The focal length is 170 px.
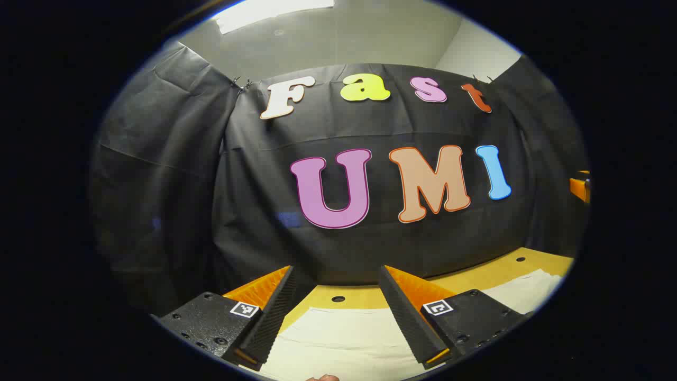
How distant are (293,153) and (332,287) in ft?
2.17

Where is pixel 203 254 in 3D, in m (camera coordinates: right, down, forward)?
(-0.569, 0.288, 0.500)

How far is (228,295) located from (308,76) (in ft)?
2.98

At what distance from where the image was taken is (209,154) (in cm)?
56.9

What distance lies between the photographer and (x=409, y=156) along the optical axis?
554 mm

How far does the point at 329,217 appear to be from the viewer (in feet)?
1.95

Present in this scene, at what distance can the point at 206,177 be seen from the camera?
1.830 feet

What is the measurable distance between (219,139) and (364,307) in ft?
3.25

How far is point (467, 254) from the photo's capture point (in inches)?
20.84

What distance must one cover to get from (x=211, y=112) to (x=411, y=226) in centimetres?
106.9

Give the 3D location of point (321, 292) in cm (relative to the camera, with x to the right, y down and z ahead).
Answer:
(-7.3, 47.3, 59.9)

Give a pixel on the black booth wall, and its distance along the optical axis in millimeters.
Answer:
[264, 212], 615 millimeters

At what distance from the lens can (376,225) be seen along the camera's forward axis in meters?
0.58

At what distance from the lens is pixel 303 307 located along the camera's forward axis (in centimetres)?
47.1

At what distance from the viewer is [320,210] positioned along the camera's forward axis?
0.60 meters

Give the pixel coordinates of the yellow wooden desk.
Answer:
(495, 275)
